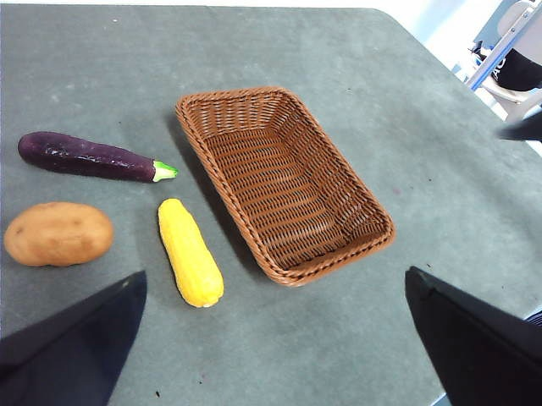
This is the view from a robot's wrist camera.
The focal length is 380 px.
[request] In relation to the wicker basket seen at (x=307, y=217), is the bumpy yellow squash seen at (x=198, y=277) right or left in the image?
[reply] Left
[request] Taking the potato seen at (x=55, y=233) as the fixed target, in which direction, right or left, must the bumpy yellow squash seen at (x=198, y=277) travel within the frame?
[reply] Left
[request] Which horizontal side of the robot's hand does the purple eggplant seen at (x=53, y=151) occupy in the photo?
[reply] Left
[request] Which way, closer to the camera or farther from it, must the wicker basket seen at (x=307, y=217) be carried to arrive at the potato seen at (x=55, y=233)?
[reply] Closer
[request] In image coordinates, must the wicker basket seen at (x=307, y=217) move up or down to reach the purple eggplant seen at (x=53, y=151)?
[reply] Up
